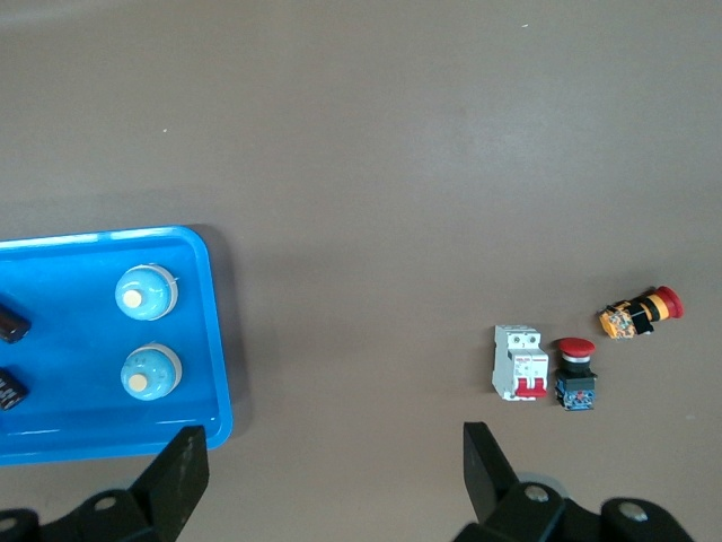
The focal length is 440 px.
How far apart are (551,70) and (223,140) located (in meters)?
0.363

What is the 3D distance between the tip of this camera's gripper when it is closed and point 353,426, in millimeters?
391

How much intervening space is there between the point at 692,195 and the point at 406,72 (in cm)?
34.5

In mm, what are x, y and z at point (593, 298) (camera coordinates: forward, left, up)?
(503, -266, -30)

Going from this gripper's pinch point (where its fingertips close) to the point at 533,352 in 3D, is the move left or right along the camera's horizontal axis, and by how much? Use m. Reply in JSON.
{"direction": "right", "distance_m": 0.189}

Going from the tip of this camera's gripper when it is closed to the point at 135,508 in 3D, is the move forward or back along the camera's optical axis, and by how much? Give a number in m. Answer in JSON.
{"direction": "back", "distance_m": 0.062}

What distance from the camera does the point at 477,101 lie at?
1.544 ft

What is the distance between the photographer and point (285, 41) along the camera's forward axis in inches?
18.28

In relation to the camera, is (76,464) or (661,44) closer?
(661,44)

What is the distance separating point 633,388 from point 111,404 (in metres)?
0.636

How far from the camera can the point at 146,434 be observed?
522mm

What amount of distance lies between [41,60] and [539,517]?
612 millimetres

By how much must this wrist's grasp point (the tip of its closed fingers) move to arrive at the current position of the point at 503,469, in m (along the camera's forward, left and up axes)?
(-0.047, -0.049, 0.007)

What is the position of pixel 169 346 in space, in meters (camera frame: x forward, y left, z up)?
(0.519, 0.232, -0.087)

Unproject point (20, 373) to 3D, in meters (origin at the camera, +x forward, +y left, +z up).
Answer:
(0.527, 0.418, -0.122)

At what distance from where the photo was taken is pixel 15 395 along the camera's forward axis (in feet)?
1.693

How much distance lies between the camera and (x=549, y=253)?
0.495m

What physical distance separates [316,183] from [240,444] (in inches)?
13.08

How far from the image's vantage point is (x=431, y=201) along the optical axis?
488 millimetres

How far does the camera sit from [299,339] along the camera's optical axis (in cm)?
51.7

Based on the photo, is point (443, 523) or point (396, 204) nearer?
point (396, 204)

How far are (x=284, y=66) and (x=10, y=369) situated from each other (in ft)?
1.602

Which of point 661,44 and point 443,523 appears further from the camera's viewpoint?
point 443,523

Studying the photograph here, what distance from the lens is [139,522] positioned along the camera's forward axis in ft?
0.311

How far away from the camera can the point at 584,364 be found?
0.487m
